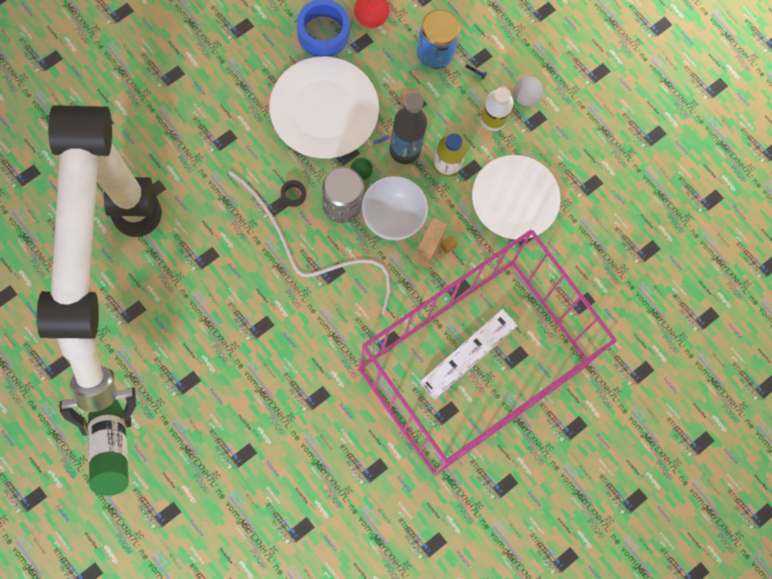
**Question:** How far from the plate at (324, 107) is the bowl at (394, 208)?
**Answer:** Approximately 0.8 ft.

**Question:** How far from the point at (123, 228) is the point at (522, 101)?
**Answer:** Approximately 2.6 ft.

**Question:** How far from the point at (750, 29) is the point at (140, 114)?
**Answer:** Approximately 4.0 ft.

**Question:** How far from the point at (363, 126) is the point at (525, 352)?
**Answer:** Approximately 1.7 ft.

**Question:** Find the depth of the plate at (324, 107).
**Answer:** The camera is 7.5 ft from the plate at (324, 107).

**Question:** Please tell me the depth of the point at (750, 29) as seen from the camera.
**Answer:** It's 7.8 ft away.

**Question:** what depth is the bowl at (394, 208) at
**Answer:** Approximately 7.4 ft.

